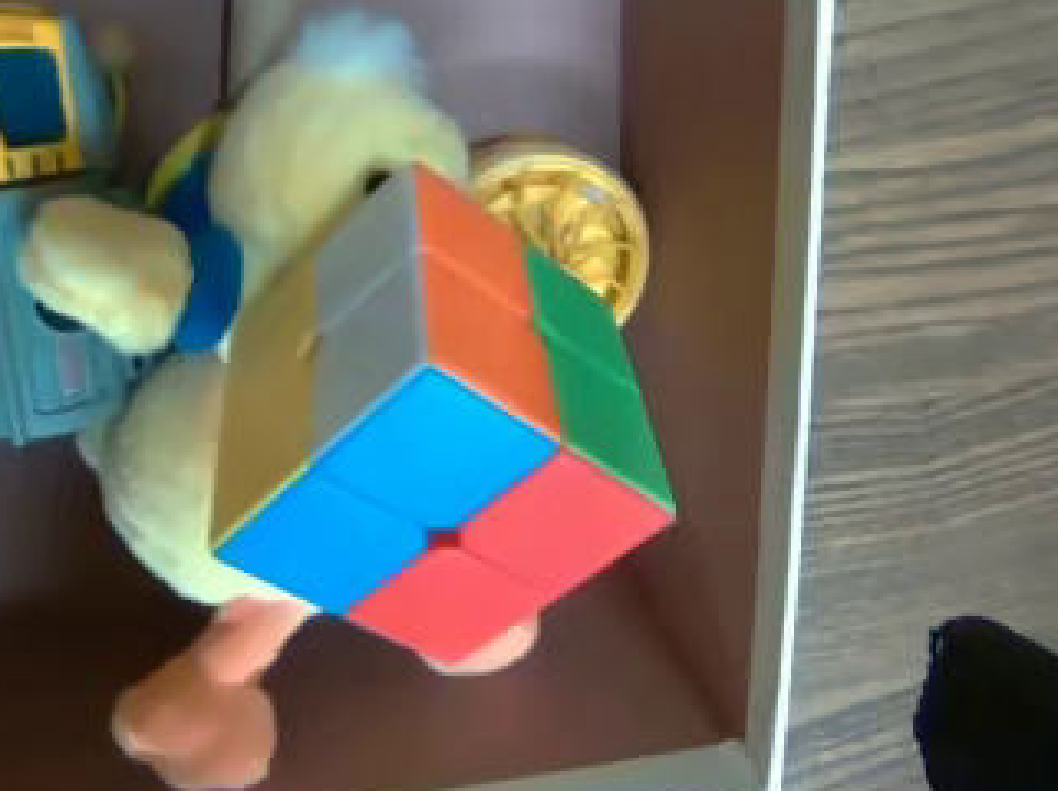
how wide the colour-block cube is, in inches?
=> 2.8
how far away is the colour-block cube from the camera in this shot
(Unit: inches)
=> 5.9
